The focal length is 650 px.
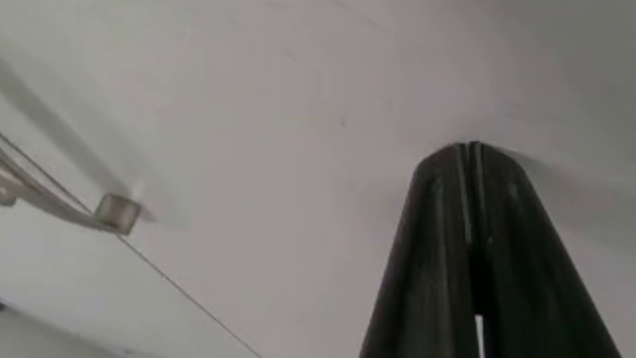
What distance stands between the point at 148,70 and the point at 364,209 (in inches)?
2.80

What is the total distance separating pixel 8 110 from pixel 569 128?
17.2 centimetres

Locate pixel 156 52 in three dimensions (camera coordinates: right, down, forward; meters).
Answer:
(-0.037, -0.030, 0.162)

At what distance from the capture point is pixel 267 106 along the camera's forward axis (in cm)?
16.6

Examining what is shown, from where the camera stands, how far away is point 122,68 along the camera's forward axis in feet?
0.571

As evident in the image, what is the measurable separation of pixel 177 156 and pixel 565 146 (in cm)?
12.2

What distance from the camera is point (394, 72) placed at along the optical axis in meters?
0.135

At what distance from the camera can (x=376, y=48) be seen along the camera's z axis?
13.0 centimetres

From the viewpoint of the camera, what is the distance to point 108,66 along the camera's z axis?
176 millimetres

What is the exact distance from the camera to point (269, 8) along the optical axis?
0.133 metres

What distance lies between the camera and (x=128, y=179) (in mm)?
242

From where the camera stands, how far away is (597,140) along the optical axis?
0.128 meters

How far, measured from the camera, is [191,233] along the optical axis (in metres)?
0.276

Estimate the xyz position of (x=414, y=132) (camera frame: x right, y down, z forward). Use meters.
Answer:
(0.023, -0.011, 0.151)

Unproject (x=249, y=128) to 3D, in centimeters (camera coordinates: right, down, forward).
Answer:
(-1.7, -1.3, 17.9)

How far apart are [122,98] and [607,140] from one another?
0.420 ft
